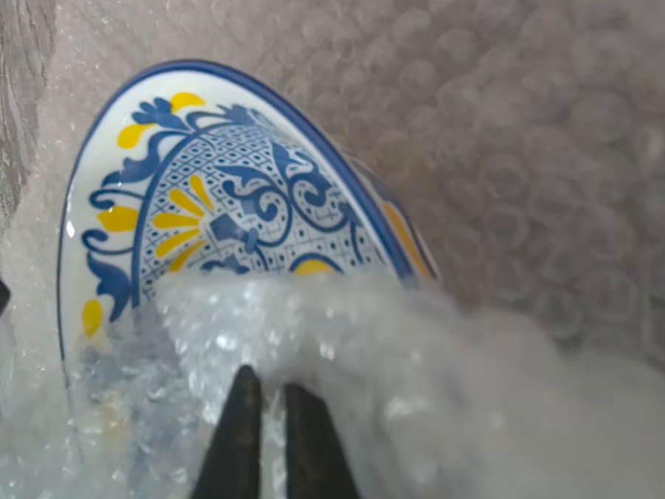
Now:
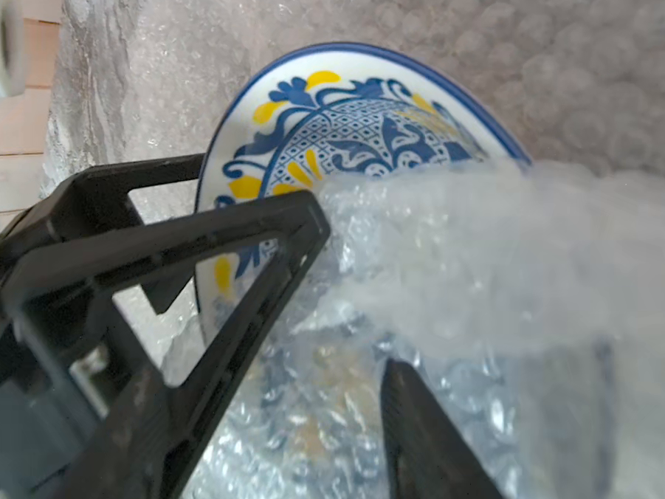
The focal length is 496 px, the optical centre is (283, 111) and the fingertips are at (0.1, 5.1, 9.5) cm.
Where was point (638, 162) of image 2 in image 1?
[559, 222]
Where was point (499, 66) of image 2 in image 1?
[412, 86]
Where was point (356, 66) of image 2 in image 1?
[217, 91]
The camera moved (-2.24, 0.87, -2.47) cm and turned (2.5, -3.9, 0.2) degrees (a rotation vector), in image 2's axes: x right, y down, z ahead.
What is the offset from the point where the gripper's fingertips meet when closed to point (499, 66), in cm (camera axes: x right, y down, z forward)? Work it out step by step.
Match in image 1: (412, 86)
Lens distortion: small
With the camera's turn undone = (412, 86) rotated by (-2.5, 3.9, -0.2) degrees = (449, 107)
Parallax in x = 449 - 499 = -50 px
Pixels from centre = 449 - 283 = 166 px
Depth = (focal length * move right - pixels from centre * move ahead) / parallax = (496 * (-2.24) - 166 * (-2.47)) / (-50) = (-1111.04 - (-410.02)) / (-50) = -701.02 / (-50) = 14.0 cm
Right of the camera = (x - centre x) * depth / focal length = (499 - 283) * 14.0 / 496 = 6.1 cm
Down from the camera = (y - centre y) * depth / focal length = (66 - 111) * 14.0 / 496 = -1.3 cm
Offset = (right, down, depth) - fingertips = (6.1, -1.3, 14.0) - (0.1, 5.1, 9.5) = (6.0, -6.4, 4.5) cm
Is that point where the fingertips would close? no
